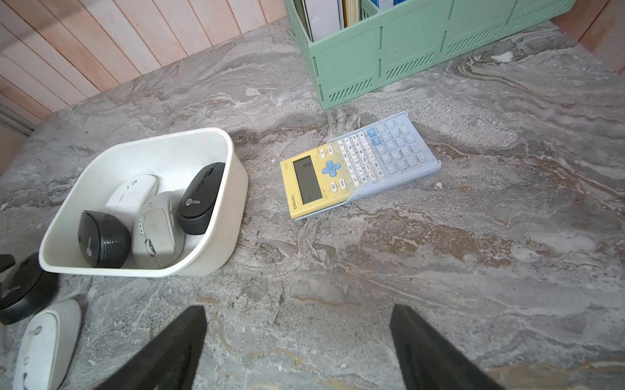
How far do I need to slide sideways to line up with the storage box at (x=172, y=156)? 18.5 centimeters left
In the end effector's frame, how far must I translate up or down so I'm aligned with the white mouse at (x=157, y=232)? 6.7 centimeters down
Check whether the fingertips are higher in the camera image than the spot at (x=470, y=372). yes
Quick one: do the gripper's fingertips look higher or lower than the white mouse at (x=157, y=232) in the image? lower
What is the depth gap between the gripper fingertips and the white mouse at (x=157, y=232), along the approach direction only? 14.8 centimeters
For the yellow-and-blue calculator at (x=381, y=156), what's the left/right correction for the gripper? 8.8 centimeters right
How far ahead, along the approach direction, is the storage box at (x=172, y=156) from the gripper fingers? 23.8 centimeters
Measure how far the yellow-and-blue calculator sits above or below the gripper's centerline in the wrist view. 1.2 centimeters up
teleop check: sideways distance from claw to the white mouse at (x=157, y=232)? 17.1 centimeters left
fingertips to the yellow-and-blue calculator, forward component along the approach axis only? 17.3 centimeters
